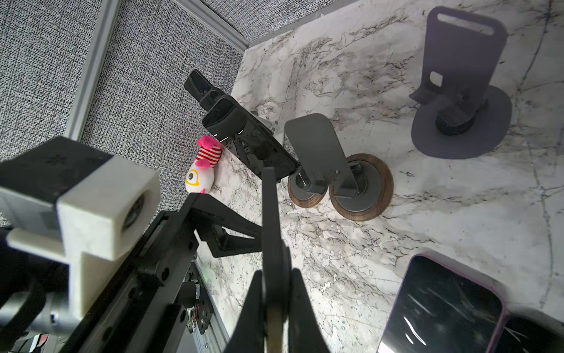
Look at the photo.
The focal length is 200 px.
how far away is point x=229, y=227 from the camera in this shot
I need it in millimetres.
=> 176 millimetres
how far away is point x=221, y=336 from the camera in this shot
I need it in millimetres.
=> 454 millimetres
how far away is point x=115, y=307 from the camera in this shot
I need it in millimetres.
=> 113 millimetres
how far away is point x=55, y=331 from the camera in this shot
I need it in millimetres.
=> 122 millimetres
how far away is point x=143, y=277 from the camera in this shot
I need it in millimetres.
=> 130 millimetres
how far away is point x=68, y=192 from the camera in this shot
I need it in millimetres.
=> 70 millimetres
